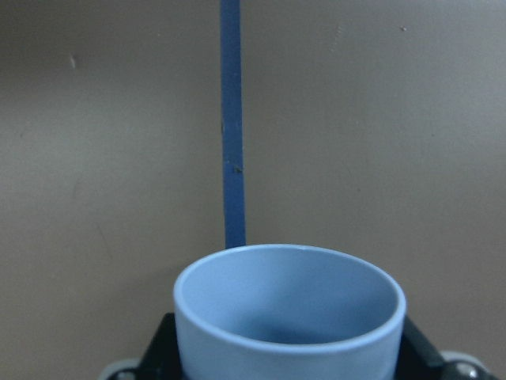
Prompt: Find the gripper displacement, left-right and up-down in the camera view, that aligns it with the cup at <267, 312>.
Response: Go 6 millimetres left and 3 millimetres up.

